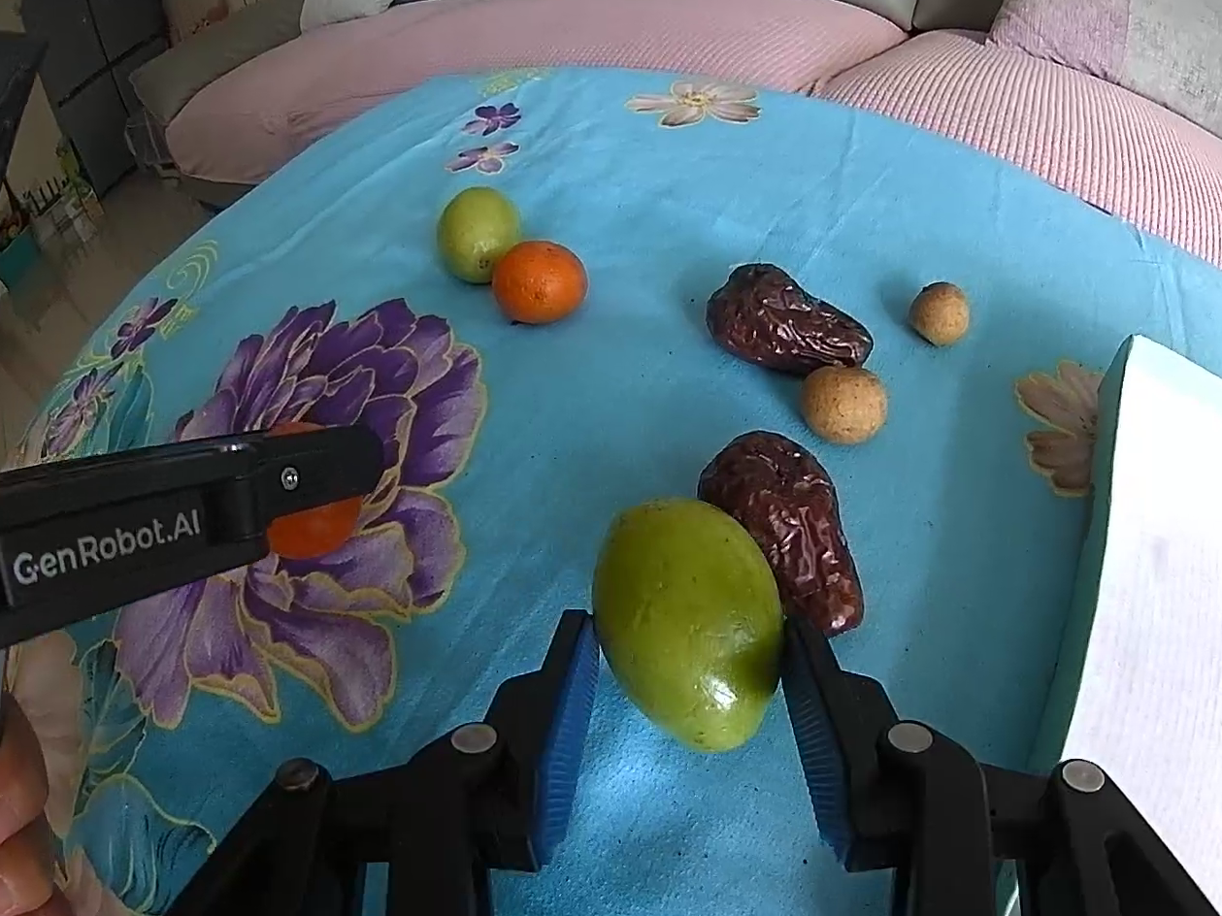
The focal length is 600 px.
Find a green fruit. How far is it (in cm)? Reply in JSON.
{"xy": [688, 619], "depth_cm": 10.4}
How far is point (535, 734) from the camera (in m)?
0.078
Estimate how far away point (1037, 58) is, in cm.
45.7
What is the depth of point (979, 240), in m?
0.240
